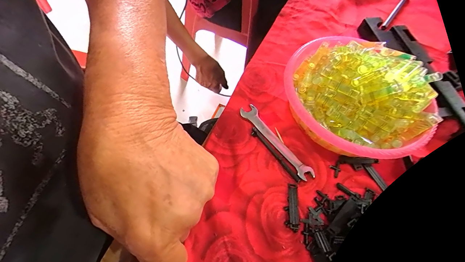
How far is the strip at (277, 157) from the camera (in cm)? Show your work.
Edges: (251, 129), (300, 180)
True size across the view ~ 8.4 cm
Size in the image = sqrt((300 - 251)**2 + (180 - 129)**2) = 71 px
Focal length ~ 220 px
Depth = focal length * true size / size in the image = 220 * 8.4 / 71 = 26.0 cm
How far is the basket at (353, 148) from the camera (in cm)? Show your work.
Edges: (308, 41), (404, 156)
True size across the view ~ 18.5 cm
Size in the image = sqrt((404 - 308)**2 + (156 - 41)**2) = 150 px
Depth = focal length * true size / size in the image = 220 * 18.5 / 150 = 27.1 cm
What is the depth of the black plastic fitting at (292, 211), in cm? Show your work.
Edges: (291, 183), (293, 232)
True size across the view ~ 5.2 cm
Size in the image = sqrt((293 - 291)**2 + (232 - 183)**2) = 49 px
Depth = focal length * true size / size in the image = 220 * 5.2 / 49 = 23.3 cm
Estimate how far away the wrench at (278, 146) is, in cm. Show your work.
Edges: (249, 110), (313, 177)
True size across the view ~ 11.3 cm
Size in the image = sqrt((313 - 249)**2 + (177 - 110)**2) = 93 px
Depth = focal length * true size / size in the image = 220 * 11.3 / 93 = 26.7 cm
